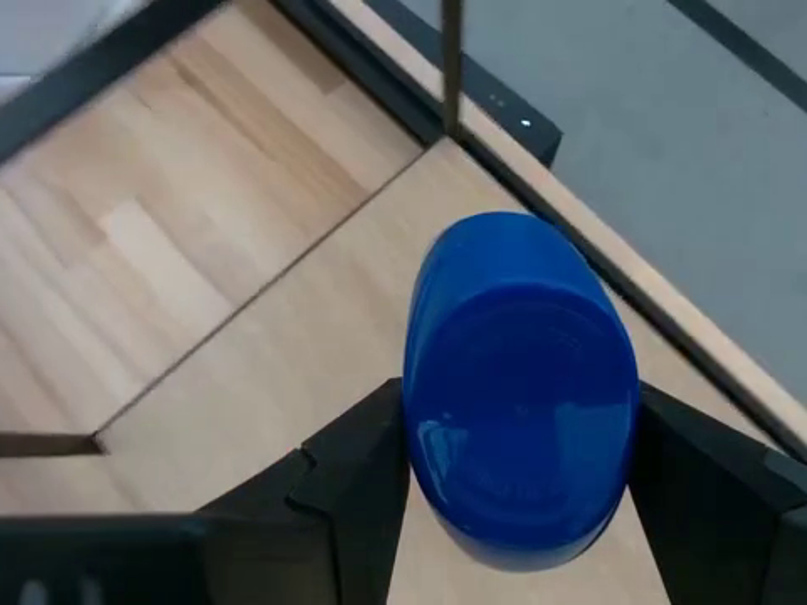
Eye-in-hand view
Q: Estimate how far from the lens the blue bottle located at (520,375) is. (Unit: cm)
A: ~8.7 cm
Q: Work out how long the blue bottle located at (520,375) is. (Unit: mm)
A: ~65 mm
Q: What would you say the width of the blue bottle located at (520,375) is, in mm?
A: ~39 mm
